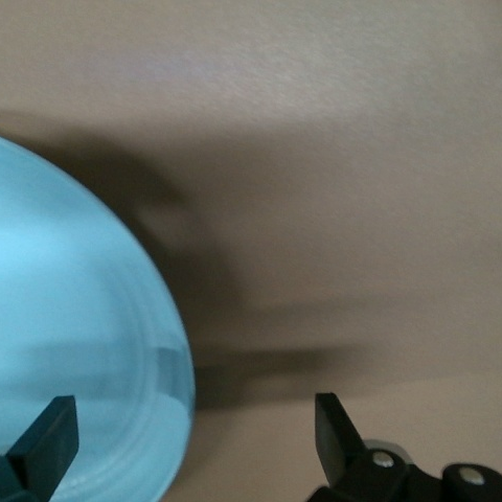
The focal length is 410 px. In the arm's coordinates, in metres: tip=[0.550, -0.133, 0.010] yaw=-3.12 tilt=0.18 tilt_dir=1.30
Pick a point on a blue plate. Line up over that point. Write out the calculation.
Blue plate: at (13, 314)
Spot straight below the gripper: (201, 373)
Offset right in the picture ~ -0.080 m
Offset up in the picture ~ 0.031 m
Picture right, in the arm's axes = (cos(yaw), sin(yaw)) = (cos(-3.12), sin(-3.12)) = (-1.000, -0.022)
Picture up, in the arm's axes = (-sin(yaw), cos(yaw)) = (0.022, -1.000)
Move = offset right * picture right + offset up * picture up = -0.080 * (-1.000, -0.022) + 0.031 * (0.022, -1.000) = (0.081, -0.029) m
New position = tip + move = (0.550, -0.133) + (0.081, -0.029) = (0.631, -0.162) m
Length of the move = sqrt(0.081**2 + (-0.029)**2) = 0.086 m
Lined up already (within 0.02 m)? 0.086 >= 0.02, so no
